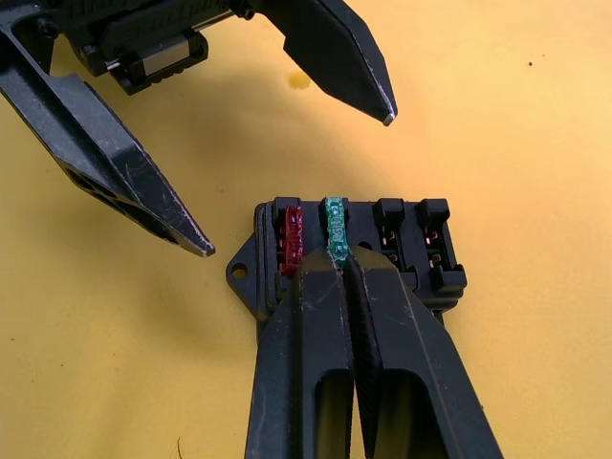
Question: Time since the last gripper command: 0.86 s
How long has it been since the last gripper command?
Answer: 0.86 s

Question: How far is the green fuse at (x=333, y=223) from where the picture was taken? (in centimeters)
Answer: 12.2

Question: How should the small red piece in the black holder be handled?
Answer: Grip it gently by its sides and pull it straight out, so it doesn't get bent or broken.

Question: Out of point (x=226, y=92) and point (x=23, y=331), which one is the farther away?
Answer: point (x=226, y=92)

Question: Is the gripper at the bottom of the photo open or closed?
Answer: Its two fingers are closed, or very nearly so, with their tips together.

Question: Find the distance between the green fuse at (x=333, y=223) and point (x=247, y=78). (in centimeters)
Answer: 9.4

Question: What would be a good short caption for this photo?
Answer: Robot grippers at a black fuse holder

